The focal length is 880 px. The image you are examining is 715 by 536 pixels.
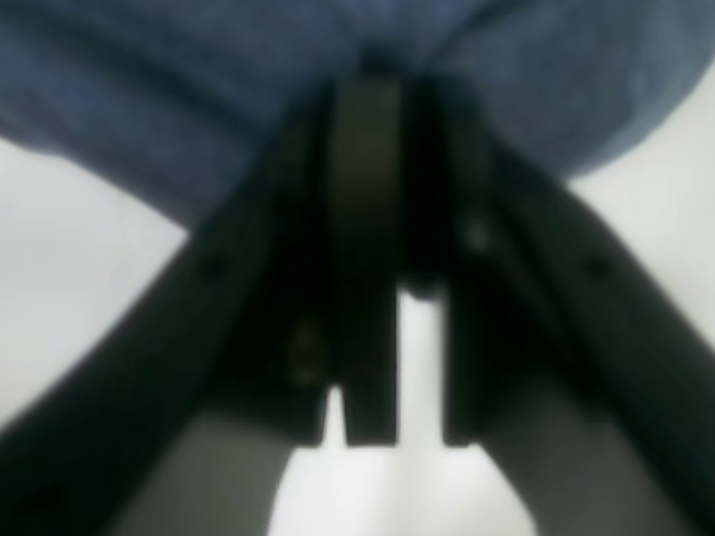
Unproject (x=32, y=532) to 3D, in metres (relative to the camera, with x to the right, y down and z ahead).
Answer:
(-0.020, 0.016, 0.057)

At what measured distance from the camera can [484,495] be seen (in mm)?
249

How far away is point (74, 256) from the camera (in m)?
0.26

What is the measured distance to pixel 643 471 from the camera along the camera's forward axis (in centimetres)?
6.2

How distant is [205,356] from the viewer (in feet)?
0.24

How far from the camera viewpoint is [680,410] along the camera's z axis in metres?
0.07

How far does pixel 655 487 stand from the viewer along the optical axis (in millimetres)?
61

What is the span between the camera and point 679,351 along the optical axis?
7.2 cm

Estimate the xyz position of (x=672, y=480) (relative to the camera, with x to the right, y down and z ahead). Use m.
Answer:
(0.021, 0.014, 0.059)

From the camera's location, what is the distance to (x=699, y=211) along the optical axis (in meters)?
0.22

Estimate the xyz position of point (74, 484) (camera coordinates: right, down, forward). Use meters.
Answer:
(-0.019, 0.014, 0.061)

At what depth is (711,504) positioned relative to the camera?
5.7 centimetres
